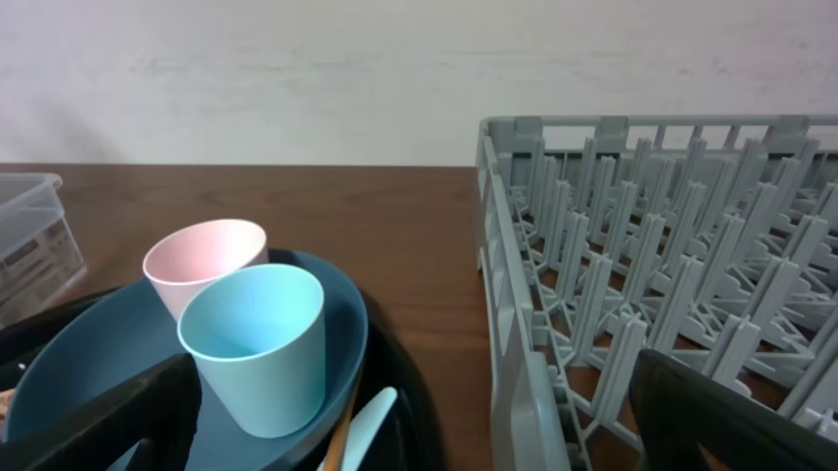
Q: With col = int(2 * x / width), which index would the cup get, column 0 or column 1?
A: column 0
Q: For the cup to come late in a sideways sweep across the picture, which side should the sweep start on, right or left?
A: right
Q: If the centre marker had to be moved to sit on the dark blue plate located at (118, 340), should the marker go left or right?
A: left
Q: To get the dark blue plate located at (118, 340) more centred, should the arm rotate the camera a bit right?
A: no
